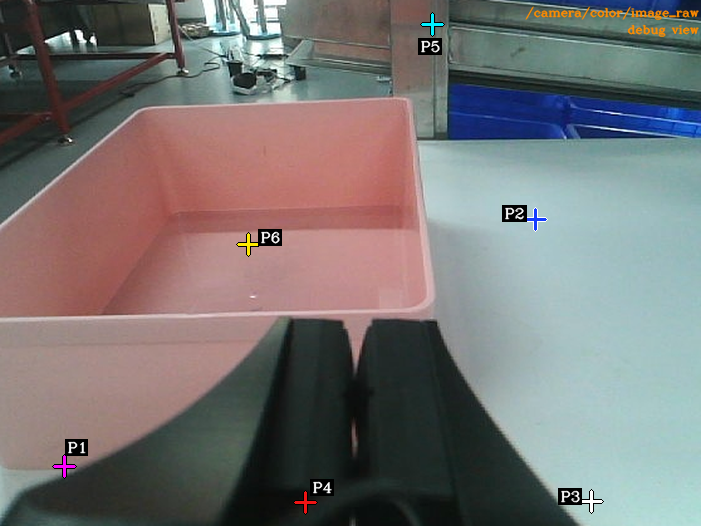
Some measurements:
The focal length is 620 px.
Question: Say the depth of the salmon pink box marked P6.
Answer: approximately 53.6 cm

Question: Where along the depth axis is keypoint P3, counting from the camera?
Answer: approximately 31.2 cm

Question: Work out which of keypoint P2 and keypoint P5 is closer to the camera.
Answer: keypoint P2

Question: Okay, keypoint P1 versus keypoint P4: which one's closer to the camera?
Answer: keypoint P4

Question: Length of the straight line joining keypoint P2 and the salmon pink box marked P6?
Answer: approximately 25.6 cm

